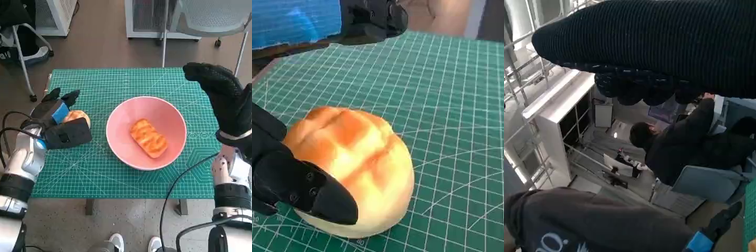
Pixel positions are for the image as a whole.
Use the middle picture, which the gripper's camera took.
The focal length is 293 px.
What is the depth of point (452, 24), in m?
1.946
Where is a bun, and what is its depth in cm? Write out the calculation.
Pixel: (360, 158)
Endpoints: (341, 107), (362, 238)
Size in the image = sqrt((362 - 341)**2 + (238 - 107)**2) = 133 px
True size ~ 6.8 cm
Depth = focal length * true size / size in the image = 293 * 6.8 / 133 = 15.0 cm
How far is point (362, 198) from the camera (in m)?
0.131
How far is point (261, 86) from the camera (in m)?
0.265
